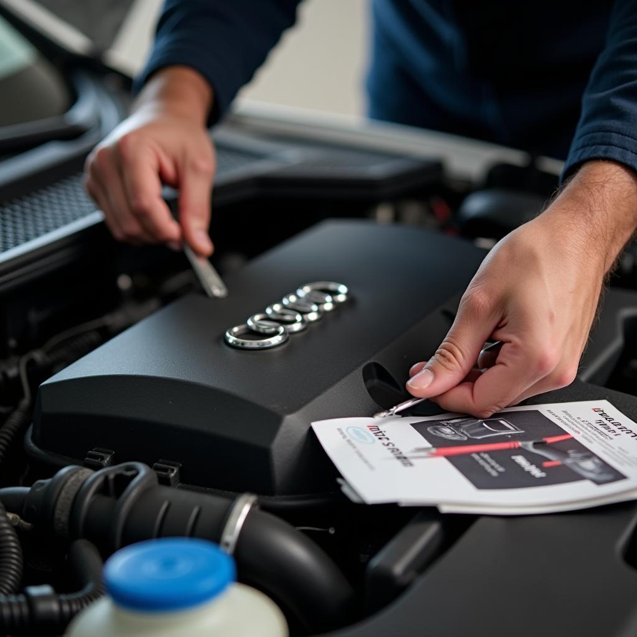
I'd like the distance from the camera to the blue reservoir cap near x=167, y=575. Approx. 64 cm.
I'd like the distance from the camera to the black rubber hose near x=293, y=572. Approx. 75 cm.
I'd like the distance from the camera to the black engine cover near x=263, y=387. Approx. 86 cm.
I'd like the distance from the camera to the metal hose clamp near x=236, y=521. Approx. 76 cm.
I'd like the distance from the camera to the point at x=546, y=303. Approx. 87 cm.
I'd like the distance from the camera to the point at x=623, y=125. Approx. 96 cm.
